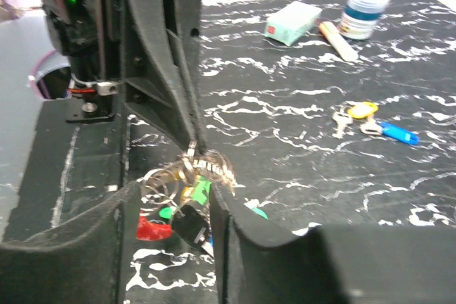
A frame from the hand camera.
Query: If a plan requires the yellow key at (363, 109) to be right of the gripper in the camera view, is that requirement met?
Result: yes
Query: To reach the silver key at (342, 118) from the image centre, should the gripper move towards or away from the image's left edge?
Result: away from
